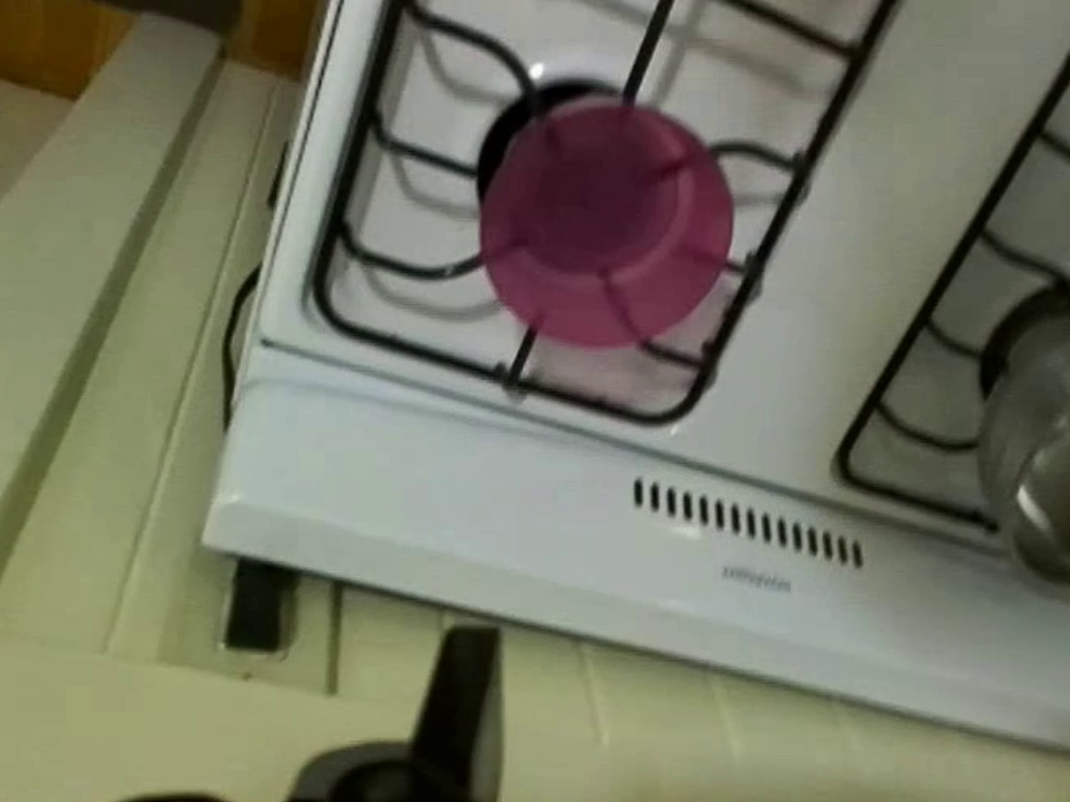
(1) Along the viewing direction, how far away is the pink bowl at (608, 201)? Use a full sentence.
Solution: In this image, the depth of the pink bowl at (608, 201) is roughly 56.2 cm.
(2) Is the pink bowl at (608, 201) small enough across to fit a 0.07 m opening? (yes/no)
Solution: No.
